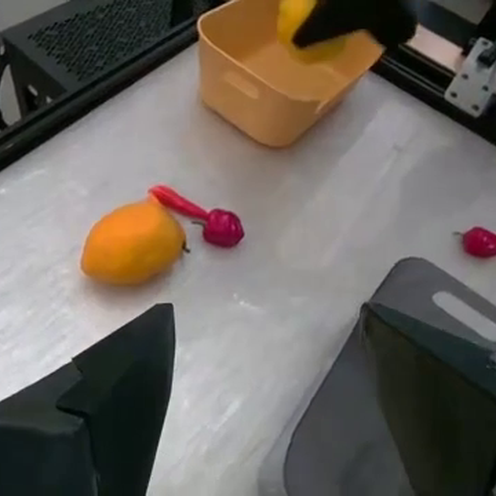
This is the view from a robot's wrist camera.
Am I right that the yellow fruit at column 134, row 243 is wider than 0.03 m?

Yes

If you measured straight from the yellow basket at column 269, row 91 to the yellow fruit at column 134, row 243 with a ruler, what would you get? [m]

It comes to 0.194 m.

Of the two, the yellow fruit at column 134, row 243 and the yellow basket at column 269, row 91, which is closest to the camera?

The yellow fruit is closer.

